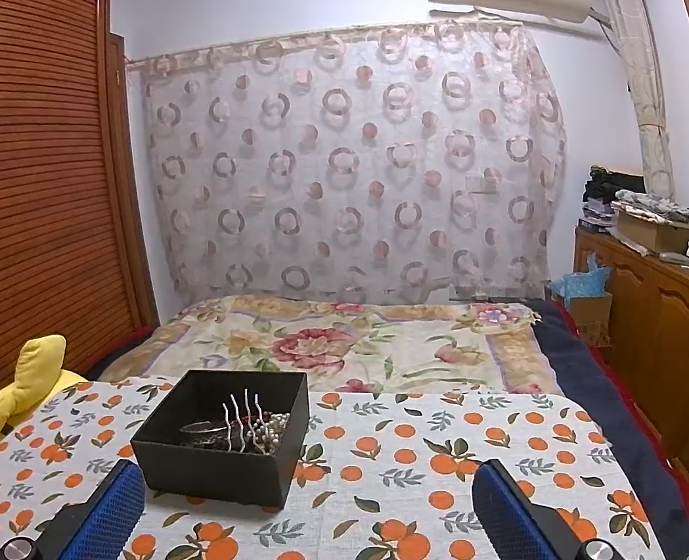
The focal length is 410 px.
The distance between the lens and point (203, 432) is 0.33 m.
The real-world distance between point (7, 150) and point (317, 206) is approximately 1.59 m.
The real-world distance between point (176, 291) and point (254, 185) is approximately 0.83 m.
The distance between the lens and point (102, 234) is 1.18 m.
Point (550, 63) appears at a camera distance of 1.81 m.
